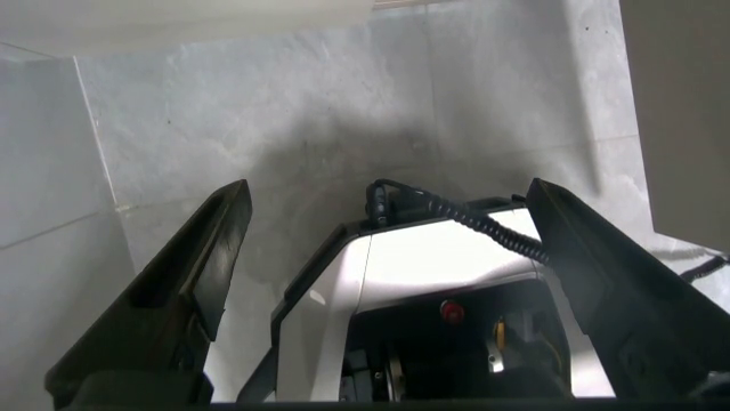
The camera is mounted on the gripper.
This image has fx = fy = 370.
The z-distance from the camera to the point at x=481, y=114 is 66.2cm.
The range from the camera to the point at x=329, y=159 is 63.5cm.
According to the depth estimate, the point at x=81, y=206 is 52.0cm from the camera.
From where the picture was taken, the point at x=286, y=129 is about 61.0cm away.
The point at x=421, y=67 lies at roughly 62.3cm from the camera.
